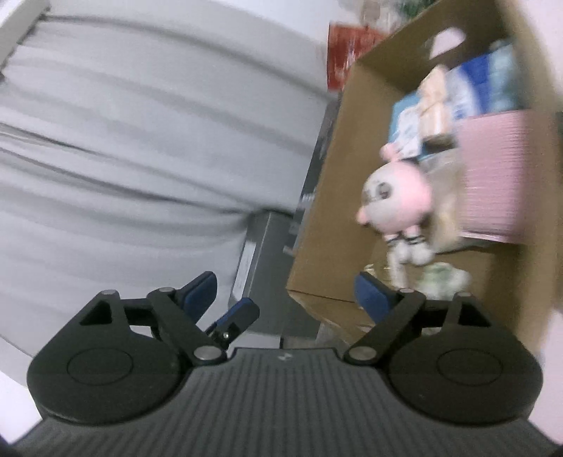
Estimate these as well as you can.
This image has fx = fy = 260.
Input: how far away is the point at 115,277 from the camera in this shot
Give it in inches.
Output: 45.1 in
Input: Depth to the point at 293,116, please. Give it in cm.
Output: 148.1 cm
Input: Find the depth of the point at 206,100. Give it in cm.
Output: 128.3 cm
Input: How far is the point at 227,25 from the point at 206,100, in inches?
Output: 18.8 in
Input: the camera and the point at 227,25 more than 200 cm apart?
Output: no
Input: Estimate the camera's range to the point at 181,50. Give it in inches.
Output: 47.6 in
